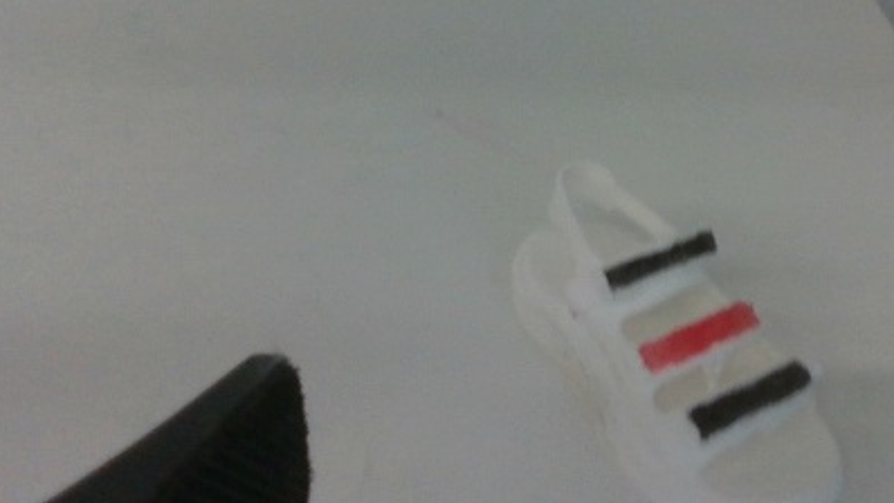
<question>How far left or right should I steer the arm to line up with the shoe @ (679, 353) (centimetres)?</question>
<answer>2.7 centimetres right</answer>
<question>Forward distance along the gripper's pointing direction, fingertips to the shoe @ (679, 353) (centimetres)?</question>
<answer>14.6 centimetres</answer>
